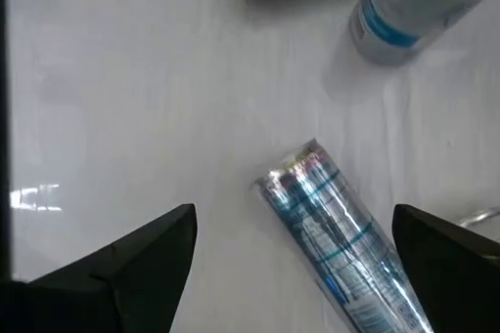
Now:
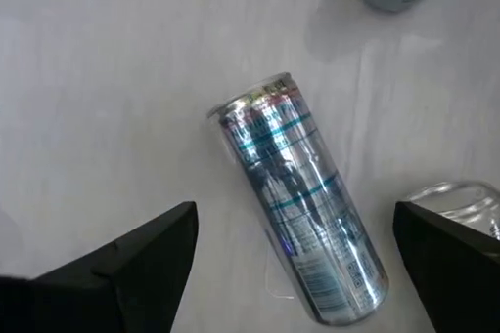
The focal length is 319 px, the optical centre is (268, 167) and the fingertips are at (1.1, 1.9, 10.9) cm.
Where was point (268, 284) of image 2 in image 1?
[328, 330]
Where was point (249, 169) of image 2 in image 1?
[292, 228]
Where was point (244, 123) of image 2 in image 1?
[282, 190]
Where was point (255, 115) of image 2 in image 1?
[291, 182]
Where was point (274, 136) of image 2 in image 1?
[310, 198]
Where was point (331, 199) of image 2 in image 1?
[371, 245]
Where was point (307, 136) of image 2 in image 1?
[340, 191]
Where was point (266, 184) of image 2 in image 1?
[309, 240]
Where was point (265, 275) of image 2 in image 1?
[324, 323]
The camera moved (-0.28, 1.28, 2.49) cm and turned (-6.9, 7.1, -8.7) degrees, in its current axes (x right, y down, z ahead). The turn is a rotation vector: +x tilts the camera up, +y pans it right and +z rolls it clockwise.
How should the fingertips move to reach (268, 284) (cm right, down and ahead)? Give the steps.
Match in image 1: (328, 330)
Lens distortion: small
Without the rotation = (328, 330) rotated by (6.9, -7.1, 8.7) degrees = (265, 287)
Disparity in x = 265 - 268 = -3 px, too small to triangulate
Estimated depth ≈ 21.3 cm
Right of the camera = (x - centre x) * depth / focal length = (268 - 268) * 21.3 / 319 = 0.0 cm
Down from the camera = (y - centre y) * depth / focal length = (284 - 167) * 21.3 / 319 = 7.8 cm
Offset = (right, down, depth) - fingertips = (0.0, 7.8, 21.3) - (1.1, 1.9, 10.9) = (-1.1, 5.9, 10.4) cm
If I closed now, would that point be between the fingertips? no
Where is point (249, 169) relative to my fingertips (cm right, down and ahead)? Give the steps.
Match in image 1: (292, 228)
Lens distortion: small
Without the rotation = (292, 228) rotated by (6.9, -7.1, 8.7) degrees = (246, 189)
Disparity in y = 189 - 169 = 20 px
Pixels from centre = 189 - 167 = 22 px
Depth = (focal length * move down - pixels from centre * move ahead) / disparity = (319 * 1.28 - 22 * 2.49) / 20 = (408.32 - 54.78) / 20 = 353.54 / 20 = 17.7 cm
Right of the camera = (x - centre x) * depth / focal length = (249 - 268) * 17.7 / 319 = -1.1 cm
Down from the camera = (y - centre y) * depth / focal length = (169 - 167) * 17.7 / 319 = 0.1 cm
Offset = (right, down, depth) - fingertips = (-1.1, 0.1, 17.7) - (1.1, 1.9, 10.9) = (-2.2, -1.8, 6.8) cm
If I closed now, would that point be between the fingertips? no
